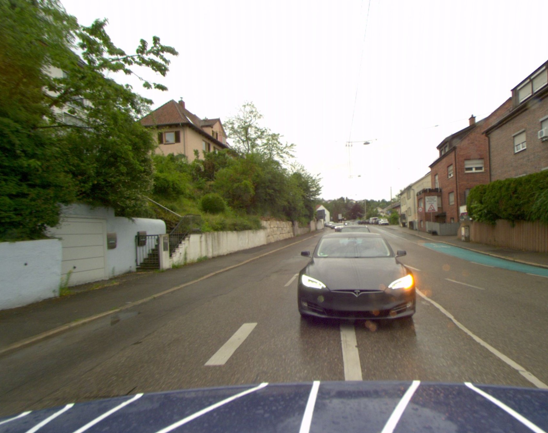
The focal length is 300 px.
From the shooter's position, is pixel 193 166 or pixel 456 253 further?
pixel 193 166

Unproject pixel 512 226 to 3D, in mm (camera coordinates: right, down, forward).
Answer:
(12896, 502, 14194)

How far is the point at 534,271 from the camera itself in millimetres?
9323

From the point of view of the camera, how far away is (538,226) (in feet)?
40.9

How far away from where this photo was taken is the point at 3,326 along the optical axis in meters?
6.35

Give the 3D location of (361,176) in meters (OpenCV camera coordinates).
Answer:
(12.98, -5.85, 41.97)

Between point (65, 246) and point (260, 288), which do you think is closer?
point (260, 288)

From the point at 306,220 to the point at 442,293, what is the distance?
135 feet

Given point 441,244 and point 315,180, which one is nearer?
point 441,244

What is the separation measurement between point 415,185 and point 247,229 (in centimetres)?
3148

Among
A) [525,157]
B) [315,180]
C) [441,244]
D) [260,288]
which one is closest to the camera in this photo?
[260,288]

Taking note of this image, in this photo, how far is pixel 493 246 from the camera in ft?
52.8

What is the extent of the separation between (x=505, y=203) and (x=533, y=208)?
5.79 feet

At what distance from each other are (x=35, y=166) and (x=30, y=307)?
3250 millimetres

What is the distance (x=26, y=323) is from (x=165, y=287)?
3.63m

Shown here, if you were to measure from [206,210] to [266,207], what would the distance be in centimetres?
1099

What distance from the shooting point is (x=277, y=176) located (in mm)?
30281

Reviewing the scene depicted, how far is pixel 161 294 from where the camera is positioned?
8826 mm

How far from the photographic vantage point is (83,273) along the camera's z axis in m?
10.4

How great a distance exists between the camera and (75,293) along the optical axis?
9.48 m

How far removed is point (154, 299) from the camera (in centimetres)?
835

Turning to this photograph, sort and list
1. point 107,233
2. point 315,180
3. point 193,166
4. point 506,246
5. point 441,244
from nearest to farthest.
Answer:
point 107,233 → point 506,246 → point 441,244 → point 193,166 → point 315,180

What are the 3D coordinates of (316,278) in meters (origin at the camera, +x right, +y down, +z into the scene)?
(0.72, 1.01, 4.71)
